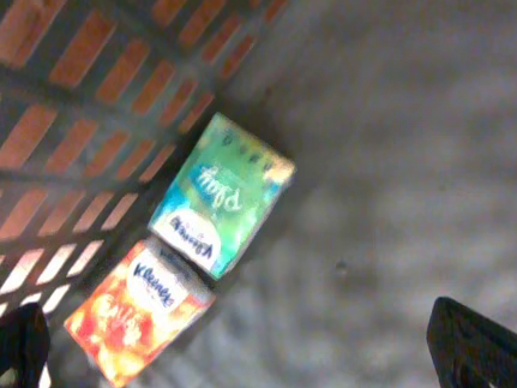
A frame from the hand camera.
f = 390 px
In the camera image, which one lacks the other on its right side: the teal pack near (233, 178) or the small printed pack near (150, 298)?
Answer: the teal pack
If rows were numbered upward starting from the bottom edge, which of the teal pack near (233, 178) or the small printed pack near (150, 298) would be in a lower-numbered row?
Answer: the small printed pack
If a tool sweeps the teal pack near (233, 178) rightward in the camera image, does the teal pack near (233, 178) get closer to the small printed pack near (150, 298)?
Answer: no
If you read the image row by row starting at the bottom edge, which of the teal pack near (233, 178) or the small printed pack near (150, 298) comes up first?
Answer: the small printed pack
